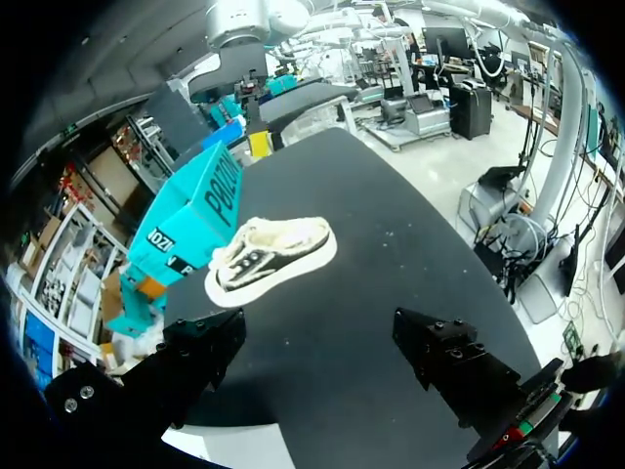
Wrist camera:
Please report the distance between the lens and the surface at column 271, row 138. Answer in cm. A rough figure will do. Roughly 124 centimeters.
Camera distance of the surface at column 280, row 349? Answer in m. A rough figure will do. Around 0.28 meters.
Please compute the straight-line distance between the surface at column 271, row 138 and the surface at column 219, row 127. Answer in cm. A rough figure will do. It comes to 78 centimeters.
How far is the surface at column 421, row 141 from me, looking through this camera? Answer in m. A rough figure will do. Its depth is about 1.69 meters.
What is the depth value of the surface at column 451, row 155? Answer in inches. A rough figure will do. 56 inches from the camera.
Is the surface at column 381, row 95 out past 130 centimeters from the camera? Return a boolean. True
